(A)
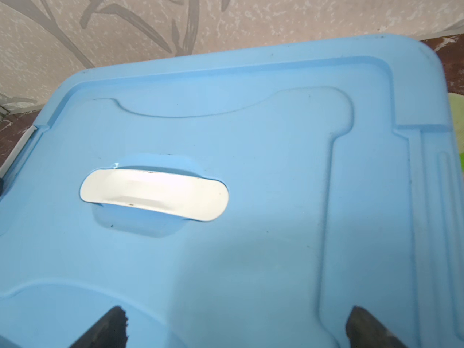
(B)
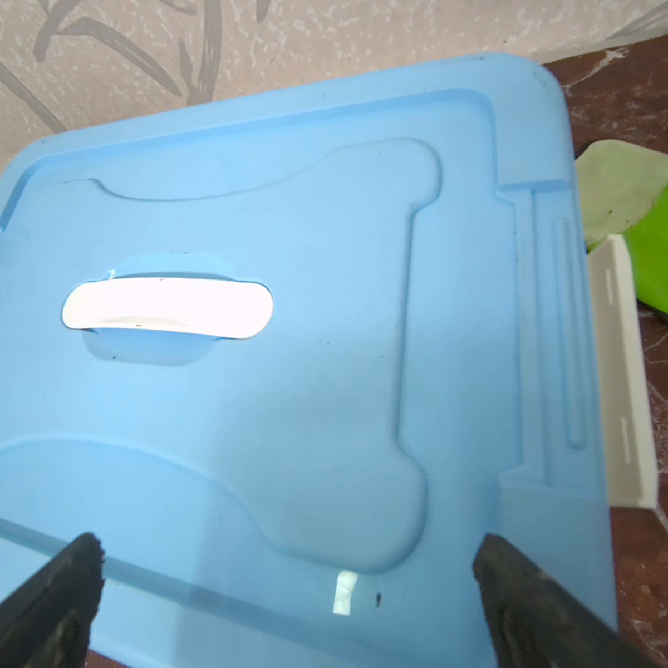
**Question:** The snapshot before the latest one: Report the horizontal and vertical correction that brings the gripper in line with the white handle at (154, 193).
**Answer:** Left by 4.8 cm, up by 1.0 cm

